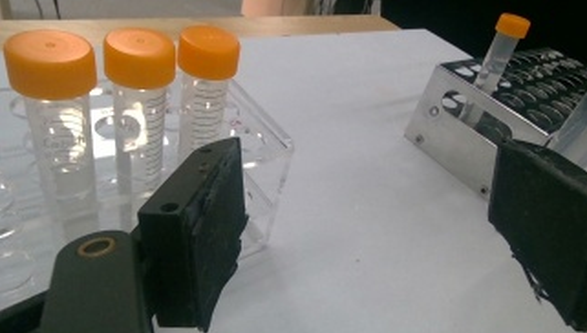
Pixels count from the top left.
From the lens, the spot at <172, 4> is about 2174 mm away.
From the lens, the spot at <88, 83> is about 116 mm away.
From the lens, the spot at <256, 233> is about 228 mm away.
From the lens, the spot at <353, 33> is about 536 mm away.
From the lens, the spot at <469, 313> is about 222 mm away.
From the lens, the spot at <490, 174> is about 299 mm away.
